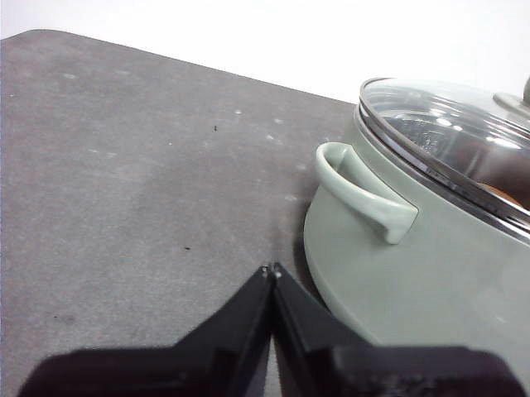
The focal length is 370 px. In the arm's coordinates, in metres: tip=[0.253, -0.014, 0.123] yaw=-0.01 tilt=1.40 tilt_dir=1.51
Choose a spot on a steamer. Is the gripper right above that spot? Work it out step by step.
Steamer: at (414, 265)
Going straight down, the gripper lands: below the image
Error right in the image: about 0.084 m
Error up in the image: about 0.053 m
Image right, in the arm's axes = (cos(yaw), sin(yaw)) = (cos(-0.01), sin(-0.01)) = (1.000, -0.010)
Image up, in the arm's axes = (-sin(yaw), cos(yaw)) = (0.010, 1.000)
Move = error right * image right + error up * image up = 0.084 * (1.000, -0.010) + 0.053 * (0.010, 1.000) = (0.085, 0.052) m
New position = tip + move = (0.253, -0.014) + (0.085, 0.052) = (0.338, 0.038) m
Distance to move = sqrt(0.085^2 + 0.052^2) = 0.100 m
Lined up (within 0.02 m)? 0.100 >= 0.02, so no
